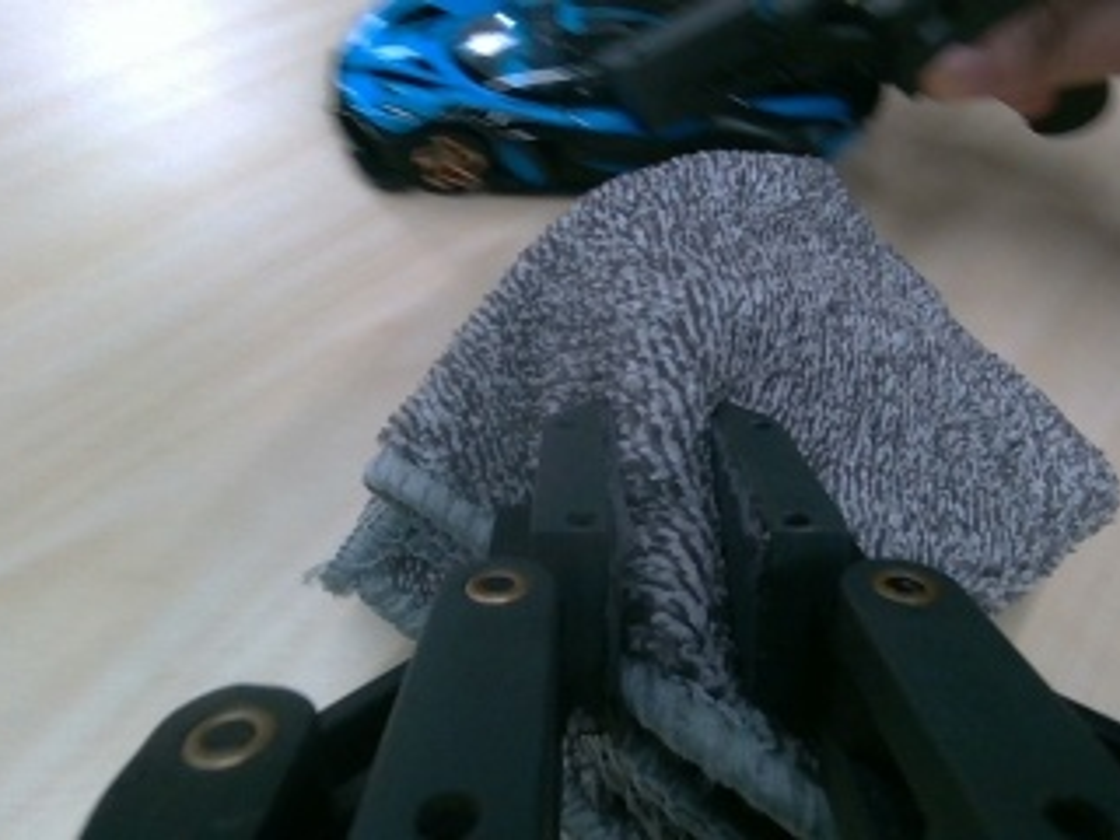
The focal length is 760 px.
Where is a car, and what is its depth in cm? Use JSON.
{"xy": [477, 96], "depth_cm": 19.7}
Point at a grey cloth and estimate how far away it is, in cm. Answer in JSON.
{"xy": [712, 288], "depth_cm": 9.9}
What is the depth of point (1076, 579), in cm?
18.2
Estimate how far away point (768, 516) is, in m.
0.072
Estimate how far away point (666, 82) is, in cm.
18.4
